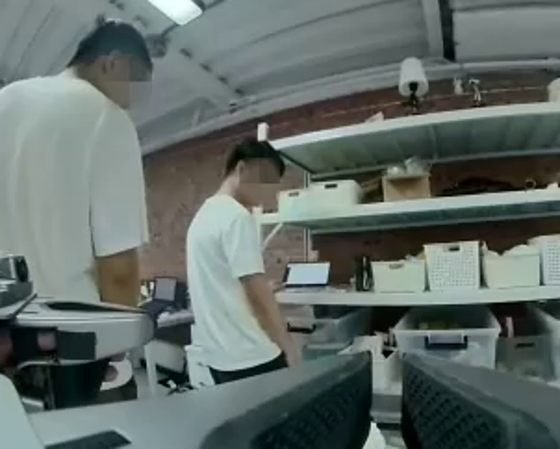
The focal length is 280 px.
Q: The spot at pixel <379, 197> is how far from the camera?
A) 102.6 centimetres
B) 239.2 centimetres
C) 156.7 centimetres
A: C
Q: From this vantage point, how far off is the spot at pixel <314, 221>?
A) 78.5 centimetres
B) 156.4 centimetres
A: B
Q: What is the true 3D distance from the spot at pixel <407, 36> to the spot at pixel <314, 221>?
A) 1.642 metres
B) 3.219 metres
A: A
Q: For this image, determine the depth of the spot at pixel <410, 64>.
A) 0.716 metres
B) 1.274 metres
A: B
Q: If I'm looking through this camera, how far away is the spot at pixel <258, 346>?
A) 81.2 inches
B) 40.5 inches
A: B
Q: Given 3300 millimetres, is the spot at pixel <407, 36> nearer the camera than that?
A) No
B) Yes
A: B
